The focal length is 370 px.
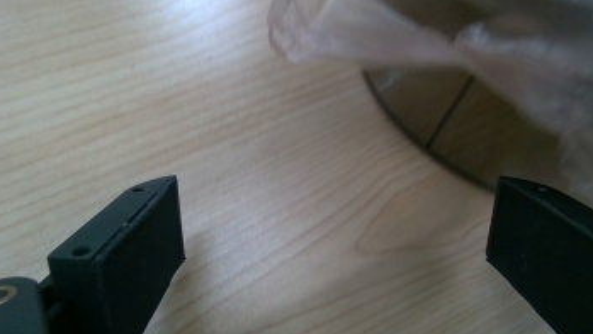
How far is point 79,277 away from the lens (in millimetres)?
59

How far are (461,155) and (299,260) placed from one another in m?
0.063

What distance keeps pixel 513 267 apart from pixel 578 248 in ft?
0.060

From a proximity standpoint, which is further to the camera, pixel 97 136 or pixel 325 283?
pixel 97 136

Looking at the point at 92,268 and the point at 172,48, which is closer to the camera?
the point at 92,268

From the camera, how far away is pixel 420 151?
5.10 inches

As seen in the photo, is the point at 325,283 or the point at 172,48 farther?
the point at 172,48

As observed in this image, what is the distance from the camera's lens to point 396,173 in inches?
4.89

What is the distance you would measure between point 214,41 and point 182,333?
0.358ft

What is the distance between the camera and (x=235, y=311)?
101 mm

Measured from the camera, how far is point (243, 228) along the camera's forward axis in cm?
11.3

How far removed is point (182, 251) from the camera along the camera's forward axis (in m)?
0.098

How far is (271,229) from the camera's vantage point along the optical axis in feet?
0.371

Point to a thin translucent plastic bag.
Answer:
[417, 34]

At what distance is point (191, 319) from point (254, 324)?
0.017 meters

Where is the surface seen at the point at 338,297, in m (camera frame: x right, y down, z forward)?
(0.012, 0.037, 0.104)

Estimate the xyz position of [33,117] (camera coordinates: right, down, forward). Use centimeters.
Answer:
(-9.2, -1.7, 12.9)

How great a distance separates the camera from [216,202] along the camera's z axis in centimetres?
11.7
